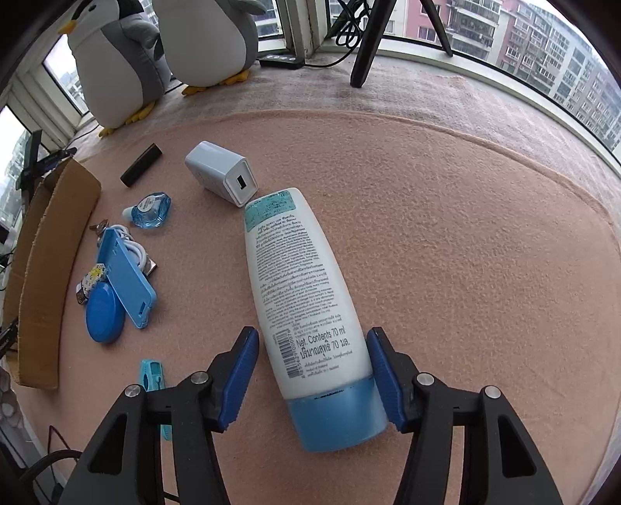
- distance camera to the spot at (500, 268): 12.4 centimeters.
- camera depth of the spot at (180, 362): 12.8 centimeters.
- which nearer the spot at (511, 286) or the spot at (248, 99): The spot at (511, 286).
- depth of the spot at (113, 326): 13.0 centimeters.
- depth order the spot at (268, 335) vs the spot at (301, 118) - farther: The spot at (301, 118).
